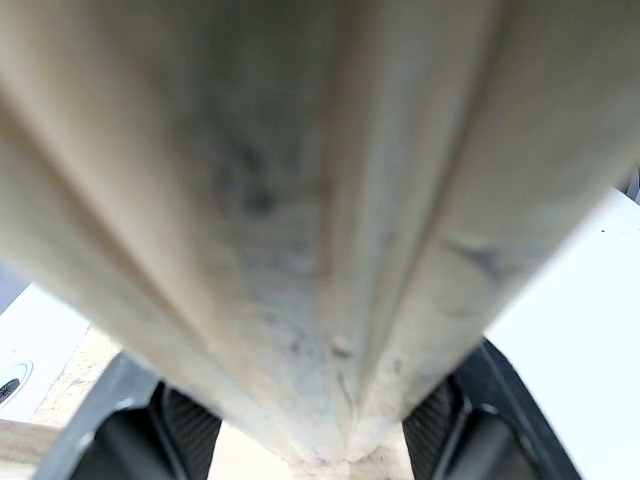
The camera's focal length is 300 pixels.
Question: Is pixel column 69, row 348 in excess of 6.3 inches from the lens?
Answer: yep

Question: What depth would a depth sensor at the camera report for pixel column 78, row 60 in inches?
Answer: I'd say 1.6 inches.

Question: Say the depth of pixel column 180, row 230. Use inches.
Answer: The depth is 1.7 inches.

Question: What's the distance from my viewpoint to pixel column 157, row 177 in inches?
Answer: It's 1.6 inches away.

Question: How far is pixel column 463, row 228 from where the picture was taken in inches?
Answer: Looks like 1.6 inches.

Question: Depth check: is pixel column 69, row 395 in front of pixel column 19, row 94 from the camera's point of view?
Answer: nope

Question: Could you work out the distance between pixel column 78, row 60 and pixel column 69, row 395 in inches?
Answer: Just about 11.2 inches.

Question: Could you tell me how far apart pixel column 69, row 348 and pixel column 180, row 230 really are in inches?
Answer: Approximately 12.8 inches.

